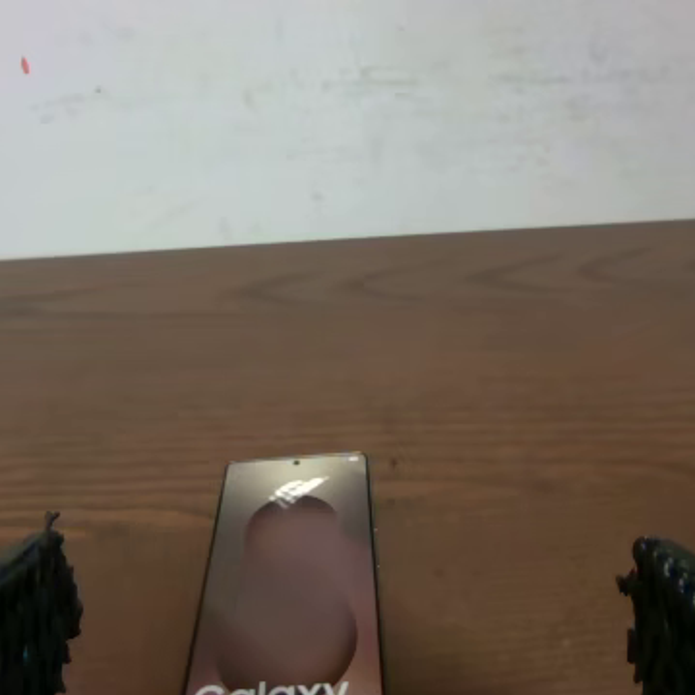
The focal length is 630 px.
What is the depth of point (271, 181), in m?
0.578
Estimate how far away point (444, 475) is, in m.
0.337
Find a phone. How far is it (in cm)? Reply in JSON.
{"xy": [289, 618], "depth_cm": 26.5}
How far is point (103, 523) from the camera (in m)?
0.311
